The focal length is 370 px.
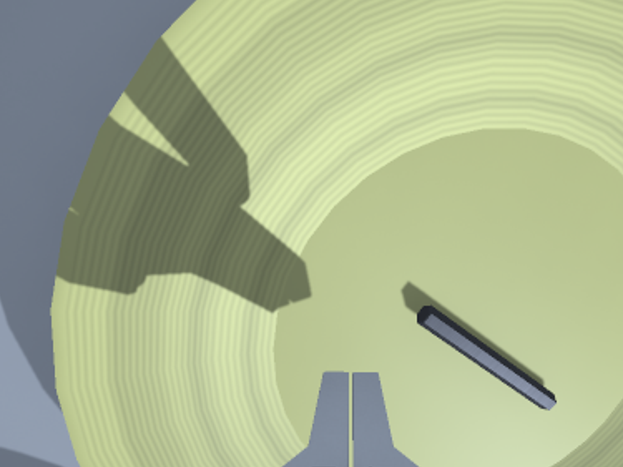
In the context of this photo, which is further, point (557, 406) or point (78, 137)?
point (557, 406)

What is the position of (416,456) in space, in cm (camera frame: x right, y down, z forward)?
(4.3, 9.1, 14.0)

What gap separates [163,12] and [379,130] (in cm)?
6.5

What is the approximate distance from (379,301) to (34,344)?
0.112 meters

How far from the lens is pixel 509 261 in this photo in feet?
0.411

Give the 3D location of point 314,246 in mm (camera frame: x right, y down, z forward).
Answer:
(2, 5, 119)

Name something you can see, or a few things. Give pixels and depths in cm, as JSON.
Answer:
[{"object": "plate", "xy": [456, 191], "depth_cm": 11.9}]

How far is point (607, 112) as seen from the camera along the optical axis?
0.114 m

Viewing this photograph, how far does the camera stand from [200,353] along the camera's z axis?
0.382 ft

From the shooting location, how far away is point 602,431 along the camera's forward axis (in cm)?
14.5

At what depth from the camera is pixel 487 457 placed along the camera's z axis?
144mm

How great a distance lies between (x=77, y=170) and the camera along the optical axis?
4.49 inches

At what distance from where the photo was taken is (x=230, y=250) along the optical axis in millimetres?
112

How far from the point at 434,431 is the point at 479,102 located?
0.399ft

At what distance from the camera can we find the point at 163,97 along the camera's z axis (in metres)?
0.091

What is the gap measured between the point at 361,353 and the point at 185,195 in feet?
0.255
